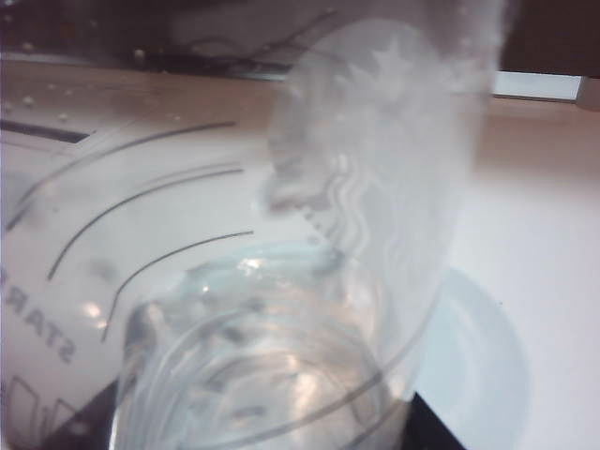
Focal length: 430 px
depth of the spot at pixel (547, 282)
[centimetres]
16.8 cm.
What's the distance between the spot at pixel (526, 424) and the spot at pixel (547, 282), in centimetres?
6.3 cm.
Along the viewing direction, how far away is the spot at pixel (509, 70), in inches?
11.4 in.
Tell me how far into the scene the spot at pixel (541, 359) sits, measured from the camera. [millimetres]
142 mm.
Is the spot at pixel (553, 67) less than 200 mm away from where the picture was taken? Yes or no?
No.
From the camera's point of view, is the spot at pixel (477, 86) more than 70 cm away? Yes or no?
No.
